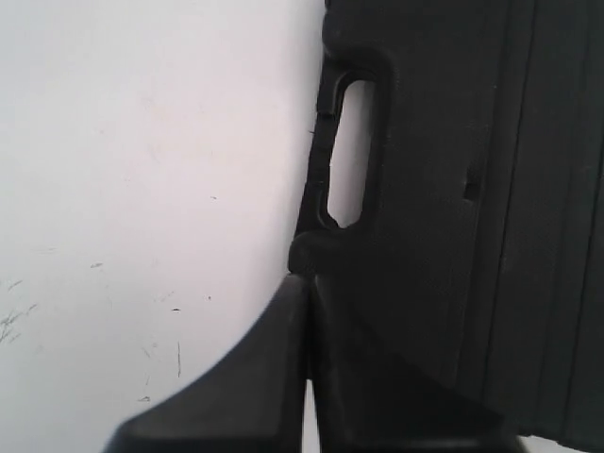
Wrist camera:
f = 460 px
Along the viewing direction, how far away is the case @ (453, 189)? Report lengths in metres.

Somewhere near 0.244 m.

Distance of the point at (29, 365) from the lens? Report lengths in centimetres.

Roughly 38.0 cm.

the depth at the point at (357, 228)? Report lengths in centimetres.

The point at (357, 228) sits about 25.8 cm away.

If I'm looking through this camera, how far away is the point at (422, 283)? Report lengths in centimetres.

The point at (422, 283) sits about 24.7 cm away.

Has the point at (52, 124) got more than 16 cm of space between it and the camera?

yes

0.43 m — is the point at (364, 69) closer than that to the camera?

yes

